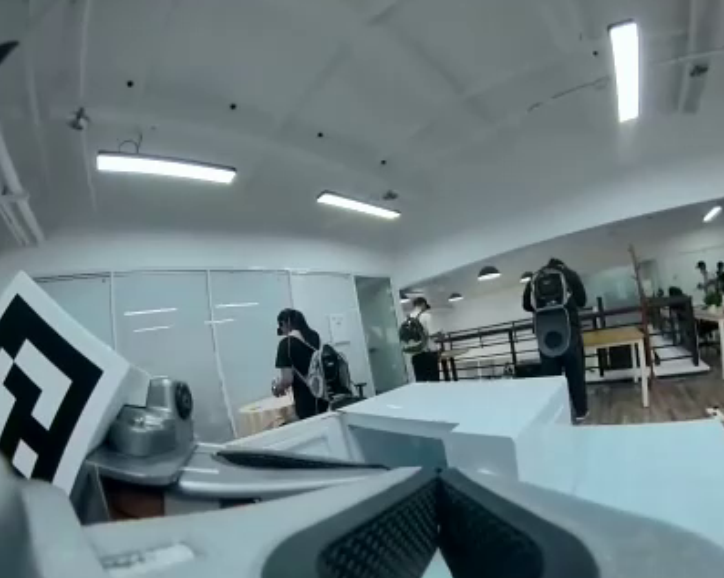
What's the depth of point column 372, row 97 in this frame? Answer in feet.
9.0
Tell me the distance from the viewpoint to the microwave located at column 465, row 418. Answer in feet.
1.2
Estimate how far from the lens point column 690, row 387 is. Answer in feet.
4.6
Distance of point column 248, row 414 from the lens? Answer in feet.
8.1
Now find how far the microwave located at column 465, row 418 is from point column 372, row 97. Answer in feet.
10.7
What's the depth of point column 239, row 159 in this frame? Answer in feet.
10.9
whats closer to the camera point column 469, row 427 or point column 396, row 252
point column 469, row 427
